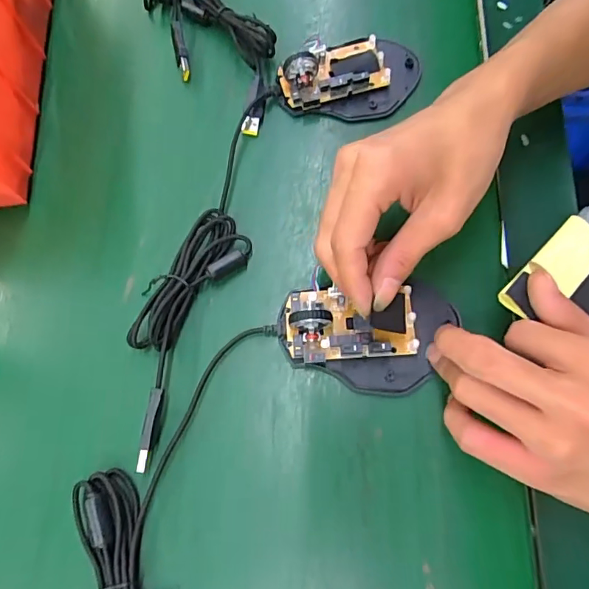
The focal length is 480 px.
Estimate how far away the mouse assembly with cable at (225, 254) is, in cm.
32.6
